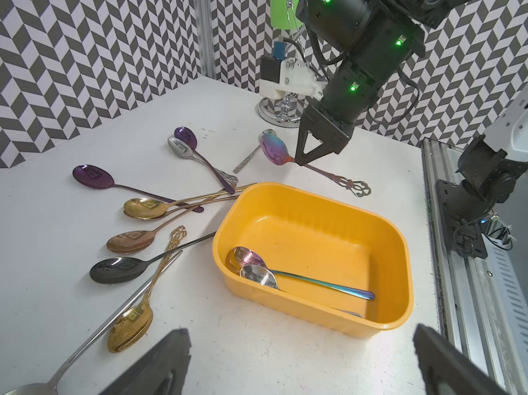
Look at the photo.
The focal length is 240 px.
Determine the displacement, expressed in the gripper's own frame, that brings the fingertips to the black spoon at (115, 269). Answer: left 20.7 cm, down 11.4 cm and forward 15.5 cm
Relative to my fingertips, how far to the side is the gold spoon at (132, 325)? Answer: left 16.6 cm
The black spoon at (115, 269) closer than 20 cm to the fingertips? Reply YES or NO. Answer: NO
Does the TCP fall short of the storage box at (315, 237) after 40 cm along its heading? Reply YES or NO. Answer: NO
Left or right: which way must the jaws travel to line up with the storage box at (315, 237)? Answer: right
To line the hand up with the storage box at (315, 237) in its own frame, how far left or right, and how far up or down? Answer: right 4.7 cm and down 14.0 cm
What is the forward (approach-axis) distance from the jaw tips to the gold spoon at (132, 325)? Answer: 10.5 cm
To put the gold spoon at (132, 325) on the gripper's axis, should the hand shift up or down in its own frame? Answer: down
